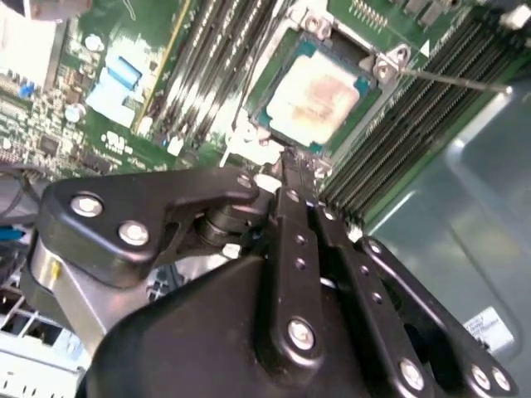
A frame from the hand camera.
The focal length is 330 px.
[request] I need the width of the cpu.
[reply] 4.3cm
